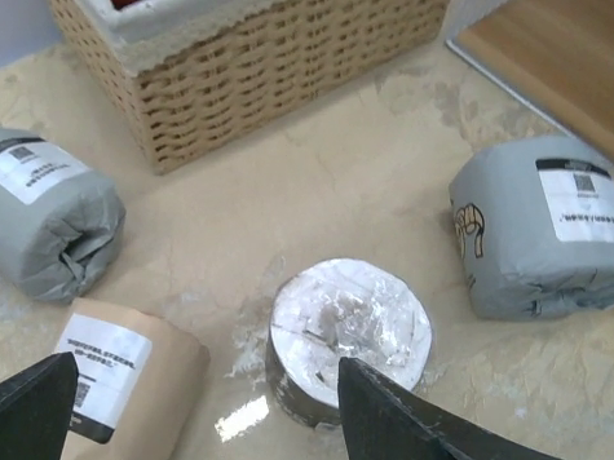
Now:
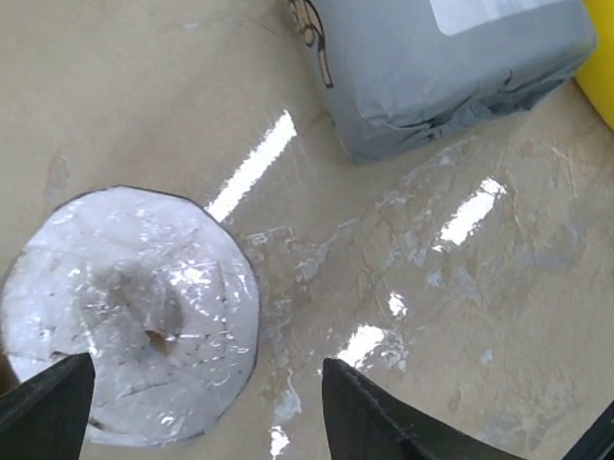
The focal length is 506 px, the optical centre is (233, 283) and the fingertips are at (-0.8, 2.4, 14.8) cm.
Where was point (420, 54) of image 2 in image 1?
[544, 247]
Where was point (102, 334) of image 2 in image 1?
[338, 328]
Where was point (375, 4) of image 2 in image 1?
[521, 216]
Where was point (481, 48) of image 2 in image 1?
[580, 253]
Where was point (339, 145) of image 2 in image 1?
[467, 304]
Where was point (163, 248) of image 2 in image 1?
[383, 296]
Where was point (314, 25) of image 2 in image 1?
[478, 221]
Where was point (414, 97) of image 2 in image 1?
[536, 267]
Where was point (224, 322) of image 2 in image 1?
[407, 351]
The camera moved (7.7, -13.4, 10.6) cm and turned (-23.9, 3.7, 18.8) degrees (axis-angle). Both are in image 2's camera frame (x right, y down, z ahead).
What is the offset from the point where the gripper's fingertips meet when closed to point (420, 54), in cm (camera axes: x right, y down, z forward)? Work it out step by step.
Same point in image 1: (544, 247)
Lens distortion: small
Without the rotation = (544, 247) rotated by (23.9, -3.7, -18.8) degrees = (481, -90)
Shift in y = -90 - 54 = -144 px
Pixels from centre = -90 - 283 = -373 px
Depth = (focal length * move down - pixels from centre * move ahead) / shift = (506 * (-13.4) - (-373) * 10.6) / (-144) = (-6780.4 - (-3953.8)) / (-144) = -2826.6 / (-144) = 19.6 cm
Right of the camera = (x - centre x) * depth / focal length = (420 - 233) * 19.6 / 506 = 7.2 cm
Down from the camera = (y - centre y) * depth / focal length = (54 - 283) * 19.6 / 506 = -8.9 cm
From the fingertips = (right, down, depth) - fingertips = (7.2, -8.9, 19.6) - (-0.8, 2.4, 14.8) = (8.0, -11.3, 4.8) cm
Is that point where the fingertips would close? no
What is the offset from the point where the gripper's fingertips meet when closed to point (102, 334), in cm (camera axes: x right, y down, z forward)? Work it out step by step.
Same point in image 1: (338, 328)
Lens distortion: small
Without the rotation = (338, 328) rotated by (23.9, -3.7, -18.8) degrees = (283, 81)
Shift in y = 81 - 334 = -253 px
Pixels from centre = 81 - 283 = -202 px
Depth = (focal length * move down - pixels from centre * move ahead) / shift = (506 * (-13.4) - (-202) * 10.6) / (-253) = (-6780.4 - (-2141.2)) / (-253) = -4639.2 / (-253) = 18.3 cm
Right of the camera = (x - centre x) * depth / focal length = (102 - 233) * 18.3 / 506 = -4.7 cm
Down from the camera = (y - centre y) * depth / focal length = (334 - 283) * 18.3 / 506 = 1.8 cm
From the fingertips = (right, down, depth) - fingertips = (-4.7, 1.8, 18.3) - (-0.8, 2.4, 14.8) = (-3.9, -0.6, 3.5) cm
Is that point where the fingertips would close? no
